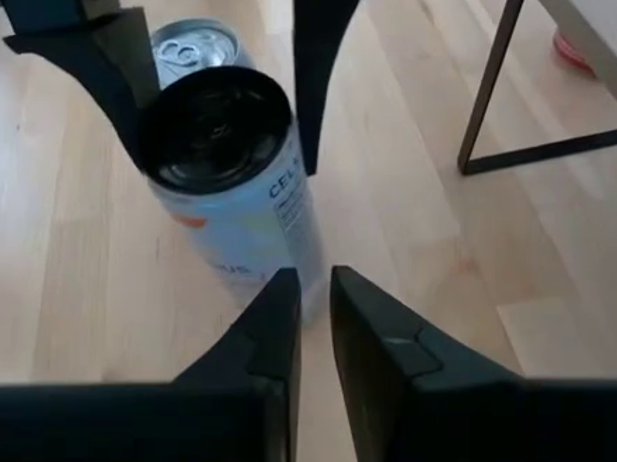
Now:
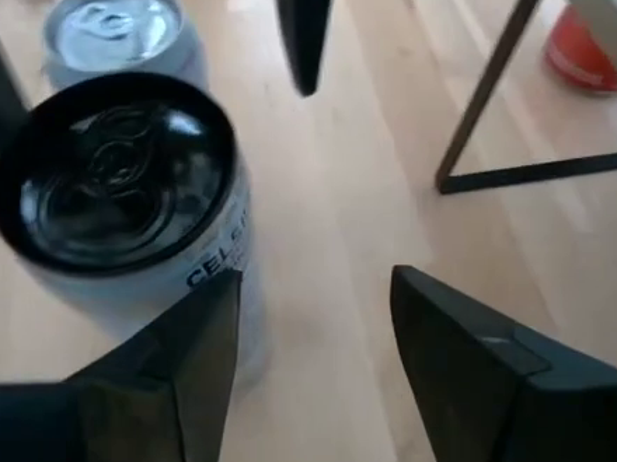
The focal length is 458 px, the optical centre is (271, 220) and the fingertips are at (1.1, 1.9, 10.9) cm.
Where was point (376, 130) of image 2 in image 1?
[404, 124]
